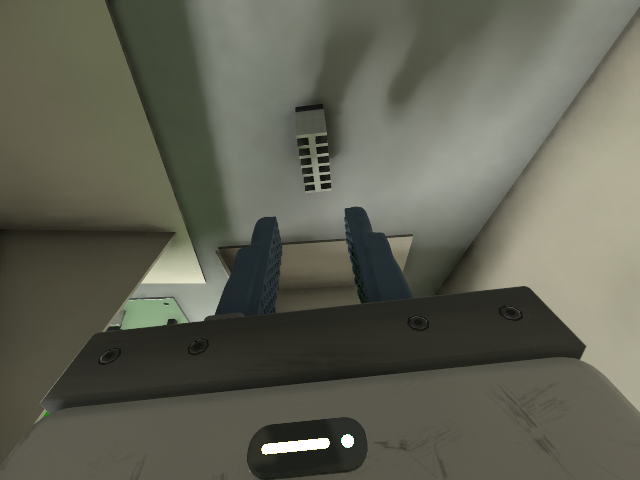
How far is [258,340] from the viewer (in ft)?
0.232

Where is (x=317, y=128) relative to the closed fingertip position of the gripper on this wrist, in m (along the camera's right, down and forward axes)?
(0.003, -0.059, 0.016)

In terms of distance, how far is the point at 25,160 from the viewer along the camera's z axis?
21.4 centimetres

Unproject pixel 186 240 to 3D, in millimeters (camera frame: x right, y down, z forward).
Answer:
(-124, 0, 287)

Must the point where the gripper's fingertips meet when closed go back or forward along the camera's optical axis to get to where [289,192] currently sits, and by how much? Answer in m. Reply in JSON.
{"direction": "forward", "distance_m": 0.090}

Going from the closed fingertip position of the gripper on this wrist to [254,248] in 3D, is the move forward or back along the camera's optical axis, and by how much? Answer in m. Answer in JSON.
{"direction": "back", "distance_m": 0.033}

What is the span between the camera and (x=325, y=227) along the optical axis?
0.947ft

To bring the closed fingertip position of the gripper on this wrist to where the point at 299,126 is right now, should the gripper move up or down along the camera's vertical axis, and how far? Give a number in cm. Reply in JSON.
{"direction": "up", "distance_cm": 6.1}

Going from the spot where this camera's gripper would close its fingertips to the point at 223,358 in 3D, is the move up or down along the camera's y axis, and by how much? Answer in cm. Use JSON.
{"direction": "down", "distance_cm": 3.2}

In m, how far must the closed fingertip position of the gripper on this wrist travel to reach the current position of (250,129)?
0.093

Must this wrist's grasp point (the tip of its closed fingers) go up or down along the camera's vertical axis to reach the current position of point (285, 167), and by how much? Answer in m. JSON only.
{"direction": "up", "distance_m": 0.049}

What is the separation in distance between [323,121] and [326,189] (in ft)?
0.145

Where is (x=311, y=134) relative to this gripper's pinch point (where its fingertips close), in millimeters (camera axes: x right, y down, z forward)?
(-1, -54, 14)

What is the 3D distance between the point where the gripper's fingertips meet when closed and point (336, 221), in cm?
12.2

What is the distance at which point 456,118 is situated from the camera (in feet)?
0.695

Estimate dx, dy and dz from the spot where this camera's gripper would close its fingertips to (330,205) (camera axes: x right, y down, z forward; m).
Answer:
(0.013, -0.024, 0.104)

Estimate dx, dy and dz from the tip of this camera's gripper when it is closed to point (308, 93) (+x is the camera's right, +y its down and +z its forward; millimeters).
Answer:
(-3, -85, 29)

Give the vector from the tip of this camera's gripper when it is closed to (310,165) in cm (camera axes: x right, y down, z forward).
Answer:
(-0.2, -4.1, 3.0)
